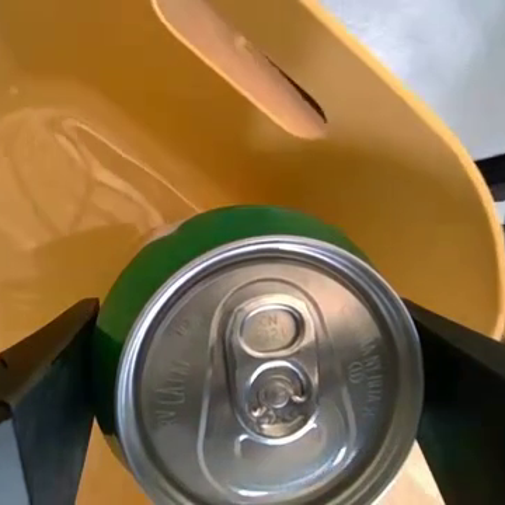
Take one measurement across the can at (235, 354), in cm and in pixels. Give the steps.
Physical size ≈ 6.4 cm
Opposite edges: (93, 354), (420, 354)
Size in the image = 420 - 93 = 327 px
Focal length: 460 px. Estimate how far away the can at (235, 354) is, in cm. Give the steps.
Distance from the camera = focal length · physical size / size in the image = 460 · 6.4 / 327 = 9.0 cm
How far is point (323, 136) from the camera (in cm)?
13.2
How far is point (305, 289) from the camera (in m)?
0.09
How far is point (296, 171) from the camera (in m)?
0.15
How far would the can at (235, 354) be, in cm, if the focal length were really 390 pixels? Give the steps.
Distance from the camera = focal length · physical size / size in the image = 390 · 6.4 / 327 = 7.6 cm
